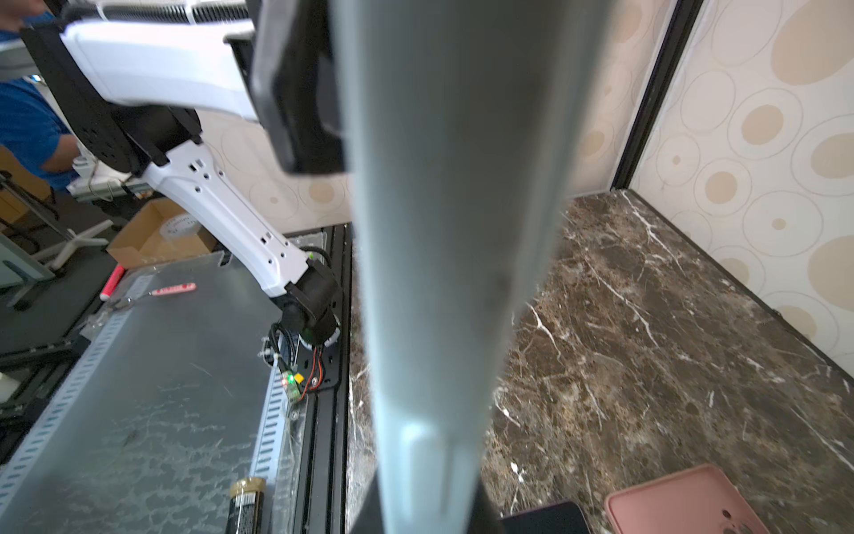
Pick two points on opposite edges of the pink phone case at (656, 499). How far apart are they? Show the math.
Real size ≈ 15.3 cm
Opposite edges: (606, 499), (743, 499)
Apparent size = 743 − 606 = 137 px
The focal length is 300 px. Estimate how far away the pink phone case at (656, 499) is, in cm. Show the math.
Depth = focal length × real size ÷ apparent size = 300 × 15.3 ÷ 137 = 33.5 cm
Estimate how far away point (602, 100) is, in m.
0.678
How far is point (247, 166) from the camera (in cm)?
63.9
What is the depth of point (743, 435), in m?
0.385
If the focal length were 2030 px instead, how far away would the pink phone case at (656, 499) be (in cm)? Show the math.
Depth = focal length × real size ÷ apparent size = 2030 × 15.3 ÷ 137 = 226.7 cm
